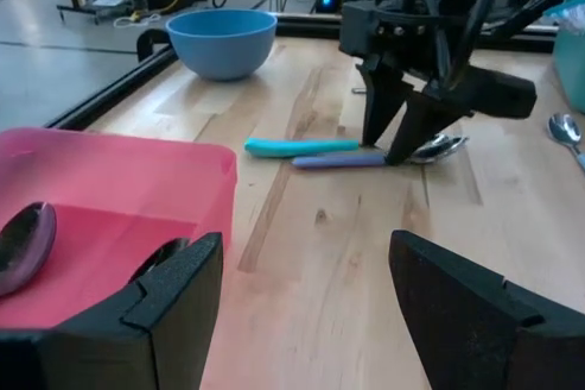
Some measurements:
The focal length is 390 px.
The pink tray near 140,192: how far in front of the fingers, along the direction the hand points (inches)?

7.0in

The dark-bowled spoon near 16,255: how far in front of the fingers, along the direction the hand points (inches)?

4.6in

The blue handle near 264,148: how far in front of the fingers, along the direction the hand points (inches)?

10.2in

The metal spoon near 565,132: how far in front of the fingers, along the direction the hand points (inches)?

11.3in

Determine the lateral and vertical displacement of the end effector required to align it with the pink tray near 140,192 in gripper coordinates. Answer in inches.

Left: 4.4in, down: 2.1in

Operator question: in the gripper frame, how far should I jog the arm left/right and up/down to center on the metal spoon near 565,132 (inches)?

Right: 11.4in, down: 1.3in

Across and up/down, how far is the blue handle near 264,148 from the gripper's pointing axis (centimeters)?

Left: 1.8cm, down: 4.2cm

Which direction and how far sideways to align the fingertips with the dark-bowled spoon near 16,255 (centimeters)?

Left: 17.5cm

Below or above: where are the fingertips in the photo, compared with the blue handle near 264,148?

Below

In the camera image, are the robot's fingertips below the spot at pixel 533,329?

No

